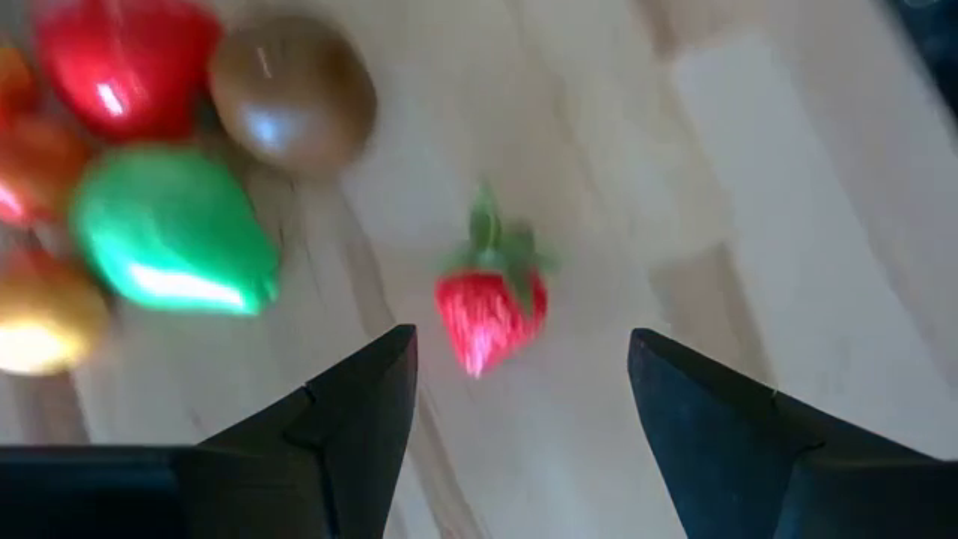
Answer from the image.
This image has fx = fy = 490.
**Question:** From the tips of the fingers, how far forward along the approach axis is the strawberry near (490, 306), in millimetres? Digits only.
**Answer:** 24

